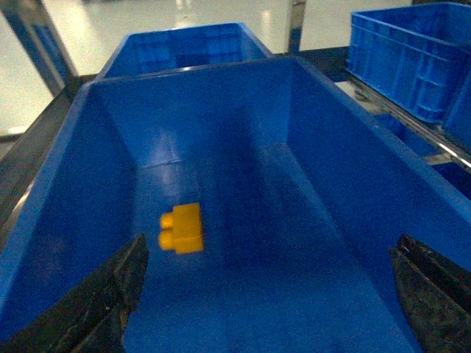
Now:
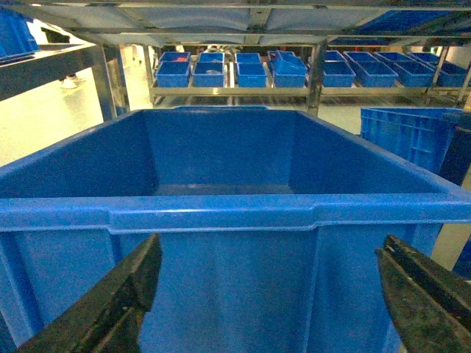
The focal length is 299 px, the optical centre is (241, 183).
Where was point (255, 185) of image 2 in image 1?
[250, 151]
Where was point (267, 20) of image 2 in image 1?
out of view
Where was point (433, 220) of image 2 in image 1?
out of view
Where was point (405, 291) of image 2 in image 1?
on the gripper
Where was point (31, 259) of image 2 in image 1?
out of view
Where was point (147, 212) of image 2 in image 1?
moved
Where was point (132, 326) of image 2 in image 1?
on the gripper
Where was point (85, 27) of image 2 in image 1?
out of view
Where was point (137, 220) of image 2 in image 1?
out of view
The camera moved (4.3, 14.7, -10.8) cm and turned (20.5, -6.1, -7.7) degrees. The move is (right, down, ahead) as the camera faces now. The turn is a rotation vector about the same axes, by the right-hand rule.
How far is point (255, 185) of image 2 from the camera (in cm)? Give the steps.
Same point in image 1: (250, 151)
Lens distortion: small
With the camera's turn undone = (250, 151) rotated by (-20.5, 6.1, 7.7) degrees = (280, 264)
Disparity in y = 264 − 185 = 79 px
Pixels from centre = 264 − 183 = 81 px
Depth = (focal length × move down − pixels from centre × move ahead) / disparity = (299 × 14.7 − 81 × (-10.8)) / 79 = (4395.3 − (-874.8)) / 79 = 5270.1 / 79 = 66.7 cm
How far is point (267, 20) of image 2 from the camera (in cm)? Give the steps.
Same point in image 1: out of view, so can't triangulate
Estimated depth ≈ 59.9 cm
